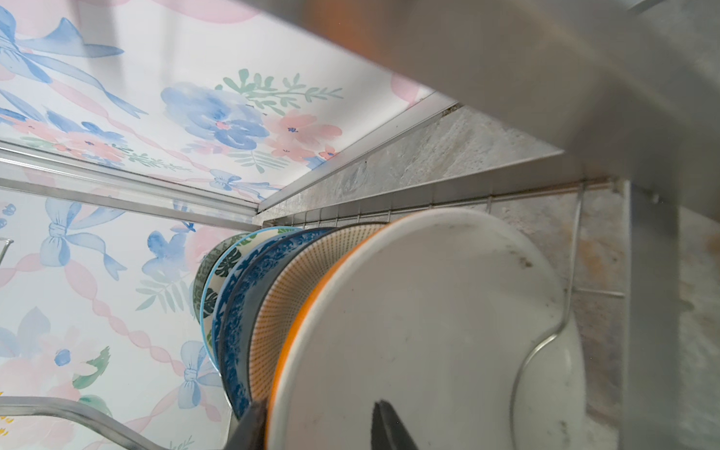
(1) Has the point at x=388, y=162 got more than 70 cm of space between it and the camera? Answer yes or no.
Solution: No.
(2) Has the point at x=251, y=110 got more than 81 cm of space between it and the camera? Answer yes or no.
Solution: No.
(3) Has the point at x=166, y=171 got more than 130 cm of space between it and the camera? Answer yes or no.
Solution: No.
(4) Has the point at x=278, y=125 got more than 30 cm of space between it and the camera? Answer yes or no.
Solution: Yes.
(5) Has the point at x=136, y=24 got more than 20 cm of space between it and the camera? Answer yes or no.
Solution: Yes.
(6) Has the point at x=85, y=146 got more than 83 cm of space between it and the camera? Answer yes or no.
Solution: No.
